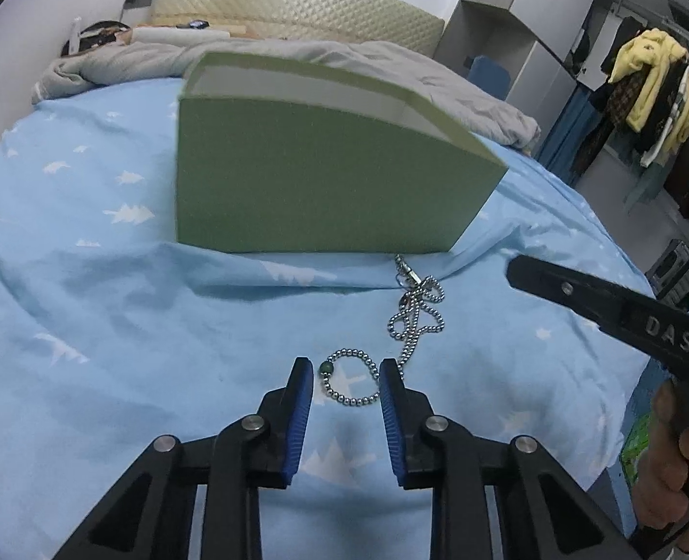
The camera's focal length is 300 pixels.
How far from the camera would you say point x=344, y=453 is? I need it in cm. 13 centimeters.
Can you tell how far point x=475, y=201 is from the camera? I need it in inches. 9 inches.
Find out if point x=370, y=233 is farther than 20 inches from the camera No.
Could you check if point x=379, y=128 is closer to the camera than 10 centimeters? No.
